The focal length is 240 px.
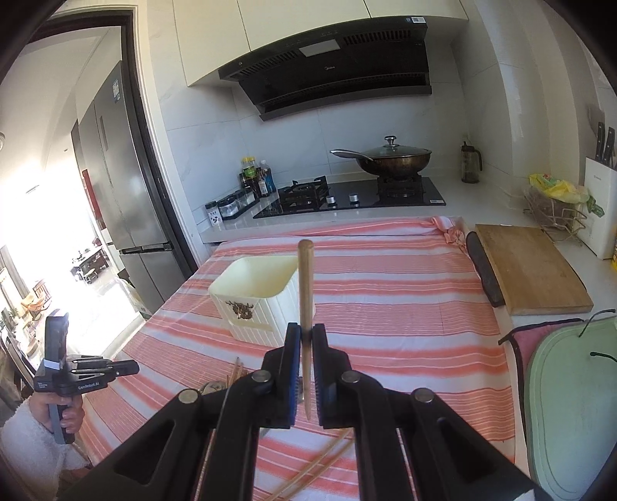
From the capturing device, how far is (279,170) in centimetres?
129.7

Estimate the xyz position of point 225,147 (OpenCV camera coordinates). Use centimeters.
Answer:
(-42.4, -63.9, 110.8)

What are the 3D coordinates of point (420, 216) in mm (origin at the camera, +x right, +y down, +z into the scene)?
(345, -148, 633)

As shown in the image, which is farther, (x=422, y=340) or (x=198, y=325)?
(x=198, y=325)

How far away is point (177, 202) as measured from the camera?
857mm

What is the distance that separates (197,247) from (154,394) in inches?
28.90

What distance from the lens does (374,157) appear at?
0.739 metres

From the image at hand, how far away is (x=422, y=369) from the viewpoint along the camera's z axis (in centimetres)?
30.0

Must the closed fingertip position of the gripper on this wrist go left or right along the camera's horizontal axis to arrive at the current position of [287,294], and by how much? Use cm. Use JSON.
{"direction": "left", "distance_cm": 2.7}

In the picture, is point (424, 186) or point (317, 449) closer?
point (317, 449)

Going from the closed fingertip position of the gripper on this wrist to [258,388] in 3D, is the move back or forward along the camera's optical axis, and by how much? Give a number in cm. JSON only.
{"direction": "back", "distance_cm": 6.0}

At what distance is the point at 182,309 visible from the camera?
0.591 metres

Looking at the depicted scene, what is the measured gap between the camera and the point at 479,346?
28.4 centimetres

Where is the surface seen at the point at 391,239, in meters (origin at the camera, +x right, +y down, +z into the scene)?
(0.253, -0.078, 0.650)

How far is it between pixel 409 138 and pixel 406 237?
679 millimetres

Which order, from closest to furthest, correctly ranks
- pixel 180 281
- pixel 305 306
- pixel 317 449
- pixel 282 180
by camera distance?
1. pixel 305 306
2. pixel 317 449
3. pixel 180 281
4. pixel 282 180

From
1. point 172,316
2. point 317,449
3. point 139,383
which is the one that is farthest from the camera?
point 172,316

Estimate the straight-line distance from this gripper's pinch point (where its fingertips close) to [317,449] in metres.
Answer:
0.231

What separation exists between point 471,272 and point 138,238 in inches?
59.56

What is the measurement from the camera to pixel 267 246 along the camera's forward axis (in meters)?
0.796

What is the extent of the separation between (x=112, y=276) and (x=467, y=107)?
5.676 metres

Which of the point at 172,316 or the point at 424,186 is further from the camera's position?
the point at 424,186

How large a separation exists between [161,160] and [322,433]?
3.328 ft

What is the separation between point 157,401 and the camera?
0.334 metres

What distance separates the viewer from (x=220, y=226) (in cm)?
98.3

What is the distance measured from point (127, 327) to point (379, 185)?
3329mm

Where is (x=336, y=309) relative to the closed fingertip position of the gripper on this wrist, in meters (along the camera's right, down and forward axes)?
(0.062, 0.050, 0.338)
